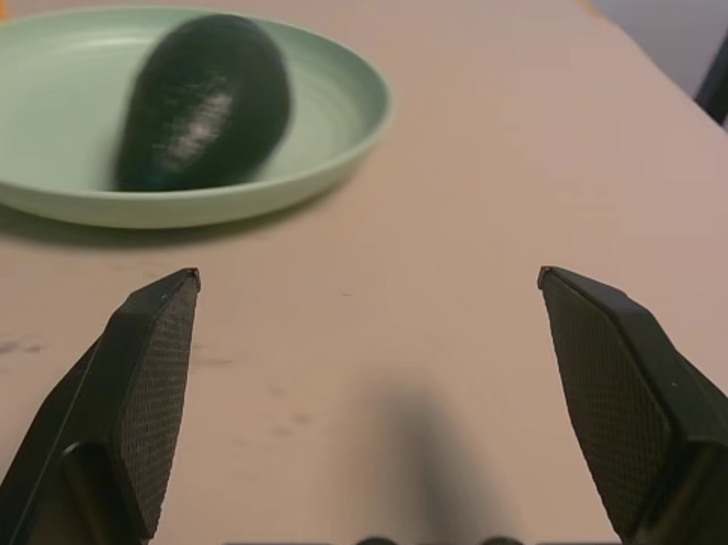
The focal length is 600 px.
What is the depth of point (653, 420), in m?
0.082
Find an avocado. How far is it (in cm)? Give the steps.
Position in the image: (204, 101)
Edge pixels: (129, 102), (290, 102)
Span in pixels = 290 - 129 = 161 px
Physical span ≈ 5.8 cm
Depth = focal length × physical span / span in pixels = 600 × 5.8 / 161 = 21.6 cm
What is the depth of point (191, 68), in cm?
20.3
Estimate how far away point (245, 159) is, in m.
0.210
